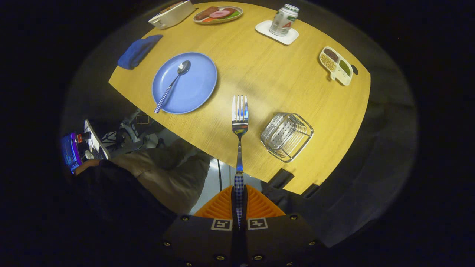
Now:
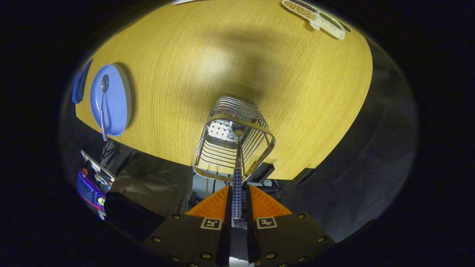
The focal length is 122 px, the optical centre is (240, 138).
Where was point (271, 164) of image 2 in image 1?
[291, 174]
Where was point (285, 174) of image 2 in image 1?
[298, 186]
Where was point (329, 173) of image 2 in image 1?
[324, 203]
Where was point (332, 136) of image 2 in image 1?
[333, 156]
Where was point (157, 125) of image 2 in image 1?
[222, 121]
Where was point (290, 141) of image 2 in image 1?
[307, 155]
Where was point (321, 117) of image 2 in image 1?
[327, 140]
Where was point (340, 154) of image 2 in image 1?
[335, 185]
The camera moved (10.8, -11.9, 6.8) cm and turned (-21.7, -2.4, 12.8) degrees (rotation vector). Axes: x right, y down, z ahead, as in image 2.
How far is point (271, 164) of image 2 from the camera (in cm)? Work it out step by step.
Match in image 1: (291, 174)
Lens distortion: too large to triangulate
Estimated depth ≈ 28.2 cm
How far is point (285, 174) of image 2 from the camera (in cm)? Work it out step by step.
Match in image 1: (298, 186)
Lens distortion: too large to triangulate
Estimated depth ≈ 32.2 cm
